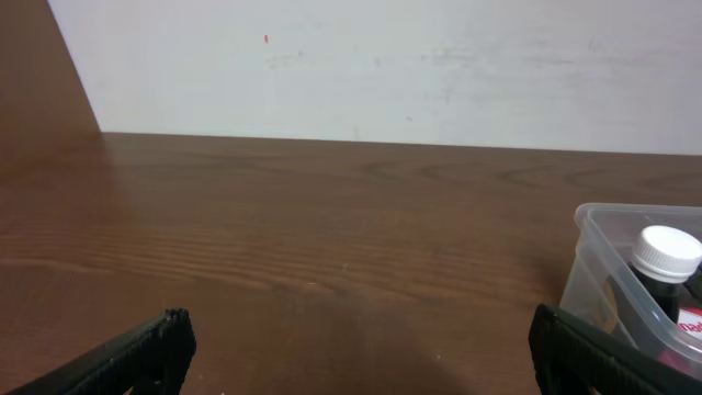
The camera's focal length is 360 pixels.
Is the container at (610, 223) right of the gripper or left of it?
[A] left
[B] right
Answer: B
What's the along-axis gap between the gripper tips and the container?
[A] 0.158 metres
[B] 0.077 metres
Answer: A
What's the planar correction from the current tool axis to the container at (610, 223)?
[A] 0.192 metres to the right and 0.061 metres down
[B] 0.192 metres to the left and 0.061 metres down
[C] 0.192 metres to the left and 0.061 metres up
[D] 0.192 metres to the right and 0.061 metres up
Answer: A
